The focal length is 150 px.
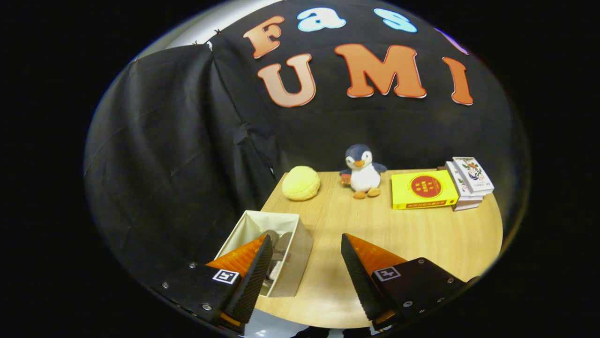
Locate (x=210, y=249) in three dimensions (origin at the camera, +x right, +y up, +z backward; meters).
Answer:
(-0.574, -0.512, -0.701)

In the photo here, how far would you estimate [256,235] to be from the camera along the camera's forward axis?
1.526ft

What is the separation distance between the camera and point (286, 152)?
1.00 m

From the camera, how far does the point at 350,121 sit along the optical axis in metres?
0.67

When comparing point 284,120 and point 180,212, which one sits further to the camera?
point 284,120

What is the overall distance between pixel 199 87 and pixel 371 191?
109.2 cm

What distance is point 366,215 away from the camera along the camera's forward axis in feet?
1.64

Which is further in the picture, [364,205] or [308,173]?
[308,173]

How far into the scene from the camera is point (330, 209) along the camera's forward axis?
582 millimetres

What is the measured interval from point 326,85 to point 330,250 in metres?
0.75

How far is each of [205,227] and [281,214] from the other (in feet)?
2.08

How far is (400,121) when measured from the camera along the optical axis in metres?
0.56

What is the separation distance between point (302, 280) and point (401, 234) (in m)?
0.35

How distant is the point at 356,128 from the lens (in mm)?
679

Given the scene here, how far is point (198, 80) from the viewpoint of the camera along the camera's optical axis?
56.2cm

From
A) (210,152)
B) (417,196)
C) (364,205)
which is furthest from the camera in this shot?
(210,152)

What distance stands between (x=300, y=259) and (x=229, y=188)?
2.539 feet

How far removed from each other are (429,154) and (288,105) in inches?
30.88

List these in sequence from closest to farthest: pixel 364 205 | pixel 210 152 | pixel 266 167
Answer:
pixel 364 205
pixel 210 152
pixel 266 167

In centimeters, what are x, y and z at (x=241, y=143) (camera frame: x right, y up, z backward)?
(-42.0, 23.9, -92.8)

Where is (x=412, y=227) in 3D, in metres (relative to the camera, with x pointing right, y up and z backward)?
(0.349, -0.197, -0.386)

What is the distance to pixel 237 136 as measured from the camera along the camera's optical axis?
90.2 centimetres

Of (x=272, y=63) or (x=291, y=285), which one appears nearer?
(x=291, y=285)
